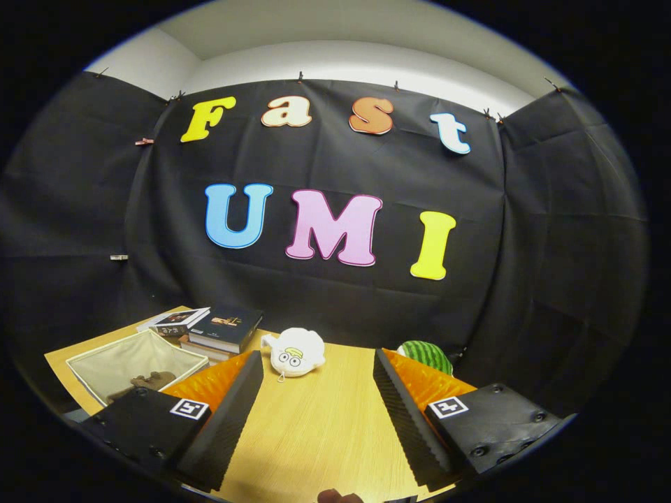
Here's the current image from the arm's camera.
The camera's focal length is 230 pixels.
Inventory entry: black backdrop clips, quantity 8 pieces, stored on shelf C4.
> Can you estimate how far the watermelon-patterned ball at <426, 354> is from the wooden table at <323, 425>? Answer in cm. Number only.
33.0
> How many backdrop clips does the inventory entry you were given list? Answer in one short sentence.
The entry lists 8 pieces.
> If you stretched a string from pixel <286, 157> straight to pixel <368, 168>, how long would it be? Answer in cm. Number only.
34.6
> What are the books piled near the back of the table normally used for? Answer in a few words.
Reading
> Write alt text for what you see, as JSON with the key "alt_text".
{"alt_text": "Fisheye view of a gripper over a wooden table, with colourful letters spelling 'Fast UMI' on a black cloth backdrop"}
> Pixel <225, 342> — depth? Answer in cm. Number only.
50.9
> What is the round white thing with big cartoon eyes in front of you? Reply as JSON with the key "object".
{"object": "plush toy"}
